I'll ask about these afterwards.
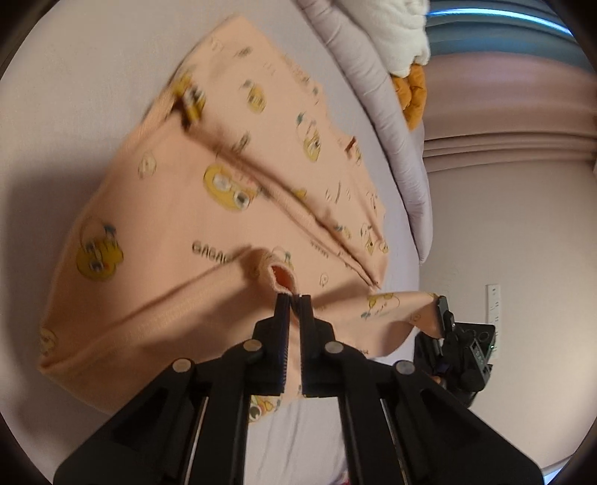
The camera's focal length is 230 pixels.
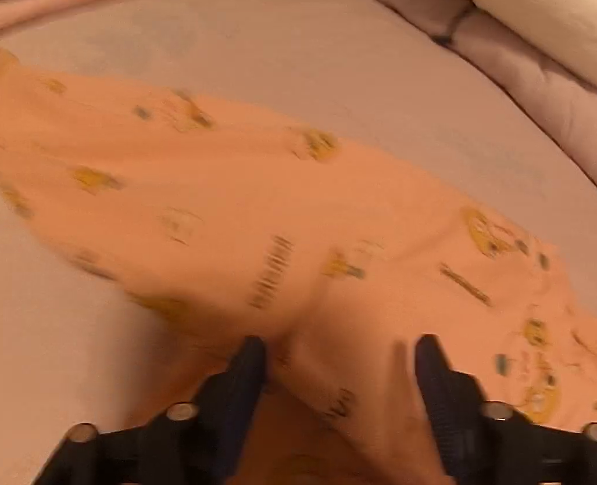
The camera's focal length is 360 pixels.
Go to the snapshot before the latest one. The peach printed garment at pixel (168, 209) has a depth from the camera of 97 mm.
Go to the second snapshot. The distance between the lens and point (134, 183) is 158 mm.
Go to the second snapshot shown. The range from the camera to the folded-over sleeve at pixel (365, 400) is 125 mm.
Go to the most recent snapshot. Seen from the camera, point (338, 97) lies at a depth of 235 mm.
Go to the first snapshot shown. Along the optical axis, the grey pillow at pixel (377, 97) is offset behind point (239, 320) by 249 mm.
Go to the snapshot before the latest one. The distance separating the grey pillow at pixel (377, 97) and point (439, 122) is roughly 1033 mm.
